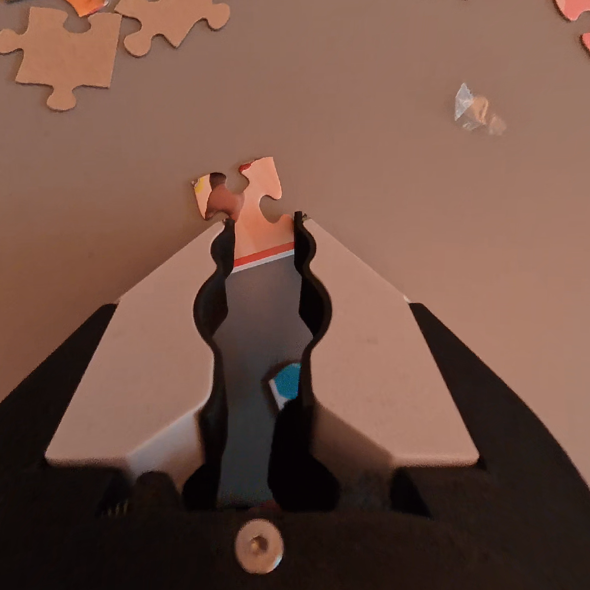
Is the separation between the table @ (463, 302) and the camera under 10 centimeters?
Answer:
No.
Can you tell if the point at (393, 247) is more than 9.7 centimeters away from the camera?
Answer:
Yes.
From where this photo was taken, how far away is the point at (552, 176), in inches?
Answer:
Estimated at 6 inches.
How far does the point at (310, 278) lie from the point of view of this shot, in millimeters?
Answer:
Looks like 103 millimeters.
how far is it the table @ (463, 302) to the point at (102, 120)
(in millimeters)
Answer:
Best guess: 156 millimeters.
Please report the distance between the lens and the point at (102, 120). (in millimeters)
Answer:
The point at (102, 120) sits about 154 millimeters away.
